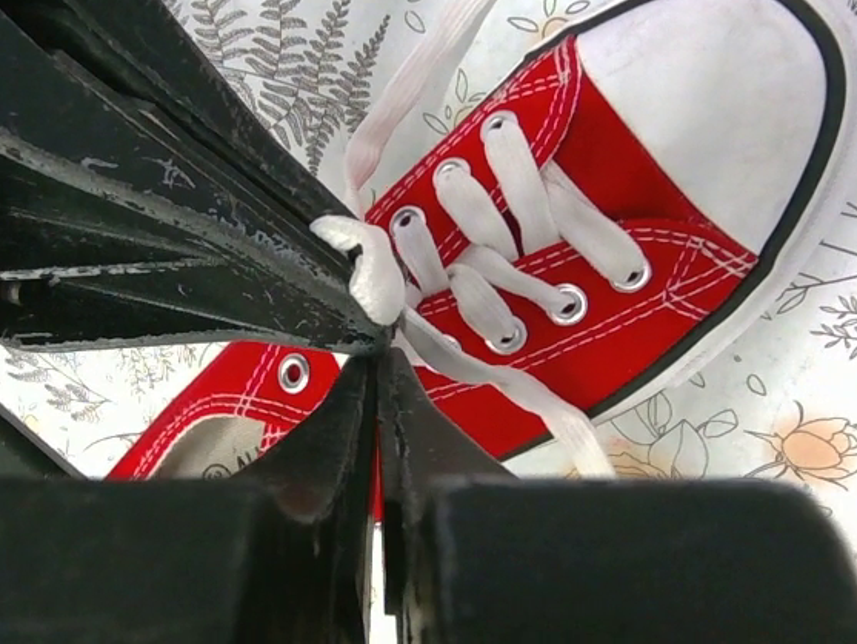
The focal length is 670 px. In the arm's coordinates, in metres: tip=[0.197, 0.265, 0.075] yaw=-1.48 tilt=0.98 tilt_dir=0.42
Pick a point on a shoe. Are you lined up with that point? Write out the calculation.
Shoe: pixel (599, 227)
Where the gripper would land, going straight down: (475, 346)
Offset right in the picture ≈ 0.045 m
Offset up in the picture ≈ 0.031 m
Picture right, in the arm's axes = (cos(yaw), sin(yaw)) = (cos(-1.48), sin(-1.48)) = (0.091, -0.996)
Picture up, in the arm's axes = (-sin(yaw), cos(yaw)) = (0.996, 0.091)
Move = offset right × picture right + offset up × picture up = 0.045 × (0.091, -0.996) + 0.031 × (0.996, 0.091) = (0.035, -0.042) m
New position = tip + move = (0.197, 0.265) + (0.035, -0.042) = (0.232, 0.223) m
Length of the move = √(0.035² + (-0.042)²) = 0.055 m
Lined up (within 0.02 m)? 0.055 ≥ 0.02, so no
